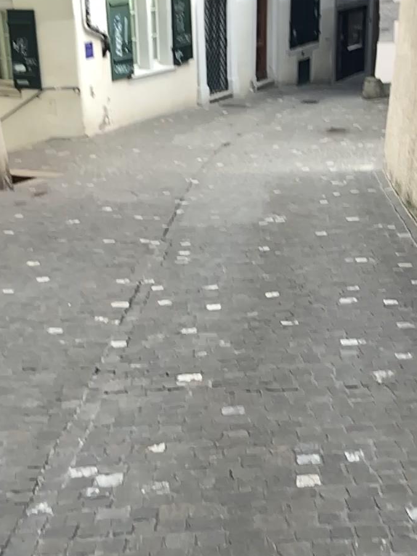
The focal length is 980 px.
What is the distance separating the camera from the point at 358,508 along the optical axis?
3281 mm

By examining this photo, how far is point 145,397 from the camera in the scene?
14.8ft

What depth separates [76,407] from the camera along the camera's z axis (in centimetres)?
442

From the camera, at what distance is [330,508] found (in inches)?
130

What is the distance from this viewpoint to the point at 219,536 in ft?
10.2
